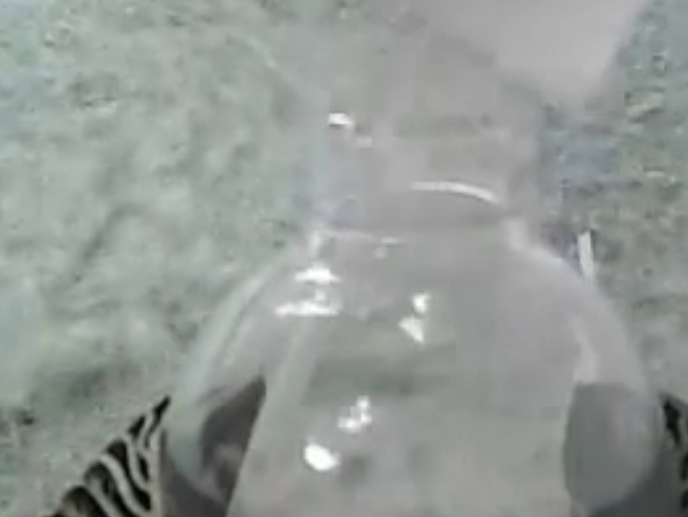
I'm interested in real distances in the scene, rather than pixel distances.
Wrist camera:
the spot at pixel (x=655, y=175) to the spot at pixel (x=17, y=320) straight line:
6.8 inches.
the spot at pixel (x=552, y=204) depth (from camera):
12.6 inches.
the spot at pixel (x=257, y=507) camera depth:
4.2 inches.
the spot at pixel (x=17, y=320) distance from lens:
11.2 inches.
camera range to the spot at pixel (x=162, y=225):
12.1 inches.
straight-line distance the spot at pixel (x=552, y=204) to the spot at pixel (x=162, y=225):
4.1 inches.
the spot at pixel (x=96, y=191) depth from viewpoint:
12.3 inches.
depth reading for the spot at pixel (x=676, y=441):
4.2 inches.
